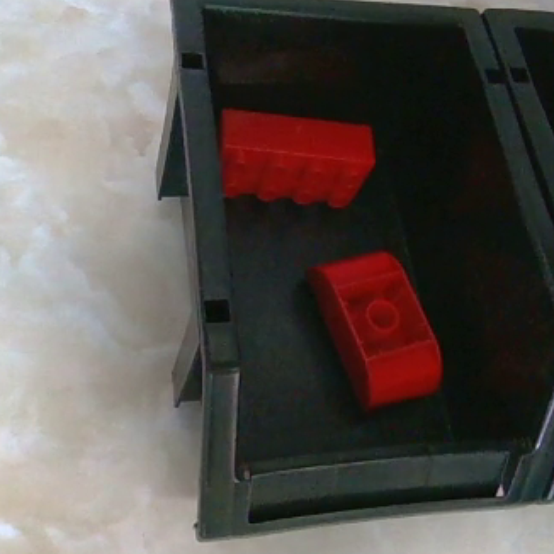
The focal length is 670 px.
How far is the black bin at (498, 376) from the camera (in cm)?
23.6
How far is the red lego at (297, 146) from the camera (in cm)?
28.1
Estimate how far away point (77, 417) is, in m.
0.245
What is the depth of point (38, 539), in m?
0.226
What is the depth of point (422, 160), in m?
0.285
